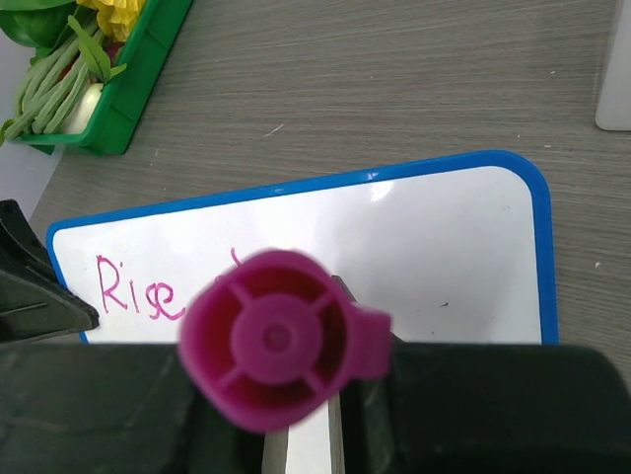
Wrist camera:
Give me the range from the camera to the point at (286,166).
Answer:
The point at (286,166) sits about 38.6 cm away.
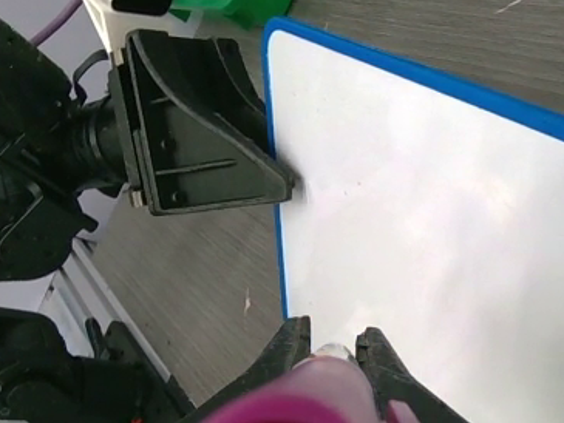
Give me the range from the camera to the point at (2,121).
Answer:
The point at (2,121) sits about 37.3 cm away.
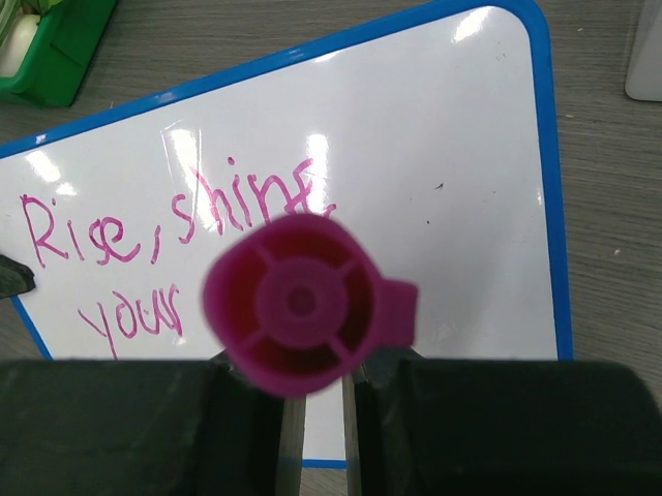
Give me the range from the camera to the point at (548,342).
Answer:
The point at (548,342) sits about 15.9 cm away.
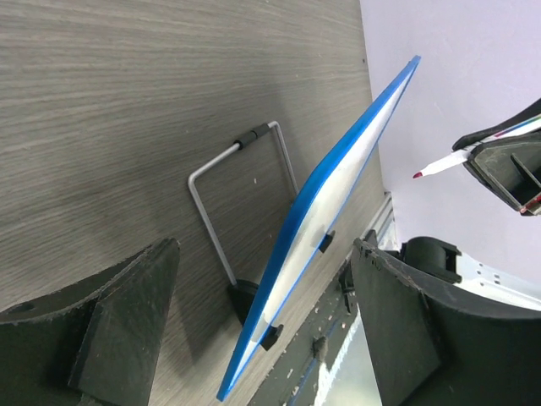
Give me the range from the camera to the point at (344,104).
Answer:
The point at (344,104) sits about 57.2 cm away.
